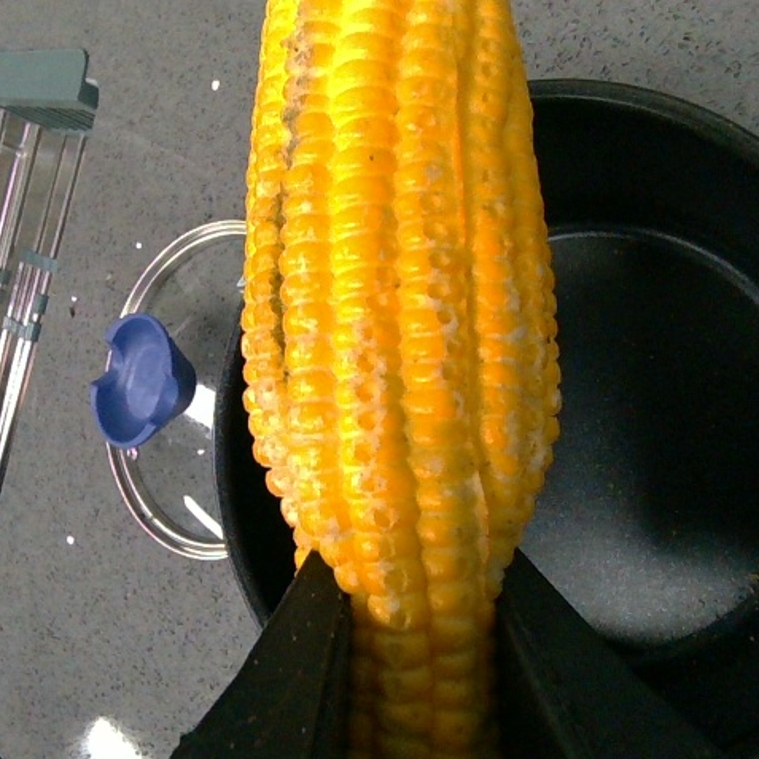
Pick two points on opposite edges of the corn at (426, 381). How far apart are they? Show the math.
True size ≈ 4.3 cm
Edge pixels: (247, 381), (557, 381)
Size in the image = 557 − 247 = 310 px
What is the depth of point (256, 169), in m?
0.093
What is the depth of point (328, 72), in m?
0.086
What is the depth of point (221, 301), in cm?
33.0
